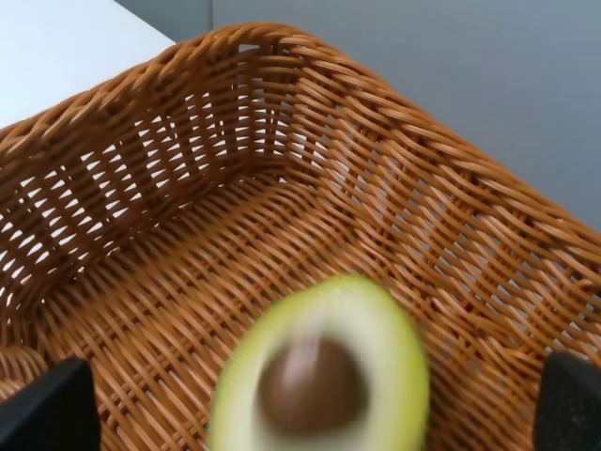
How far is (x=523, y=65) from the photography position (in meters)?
0.35

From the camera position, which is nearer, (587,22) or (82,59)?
(587,22)

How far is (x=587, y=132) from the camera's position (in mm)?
346

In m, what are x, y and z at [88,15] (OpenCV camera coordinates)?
(-0.151, -0.149, 0.408)

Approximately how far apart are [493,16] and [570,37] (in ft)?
0.15

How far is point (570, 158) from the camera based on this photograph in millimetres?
361

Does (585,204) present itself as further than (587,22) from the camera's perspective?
Yes

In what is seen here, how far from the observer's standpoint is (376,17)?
16.05 inches

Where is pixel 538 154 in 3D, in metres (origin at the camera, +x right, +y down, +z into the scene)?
(0.153, -0.047, 0.375)

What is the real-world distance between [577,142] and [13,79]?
0.35m

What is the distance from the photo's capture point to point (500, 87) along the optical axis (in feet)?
1.21

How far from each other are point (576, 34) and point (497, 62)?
49 mm

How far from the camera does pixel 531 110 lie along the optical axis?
1.186 ft

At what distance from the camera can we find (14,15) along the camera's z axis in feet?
1.31

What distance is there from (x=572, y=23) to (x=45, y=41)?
33.0cm

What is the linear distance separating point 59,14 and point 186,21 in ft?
0.52

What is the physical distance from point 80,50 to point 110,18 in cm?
3.9

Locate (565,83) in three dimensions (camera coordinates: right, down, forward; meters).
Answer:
(0.154, -0.084, 0.339)

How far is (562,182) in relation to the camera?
0.37 metres

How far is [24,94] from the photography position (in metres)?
0.36
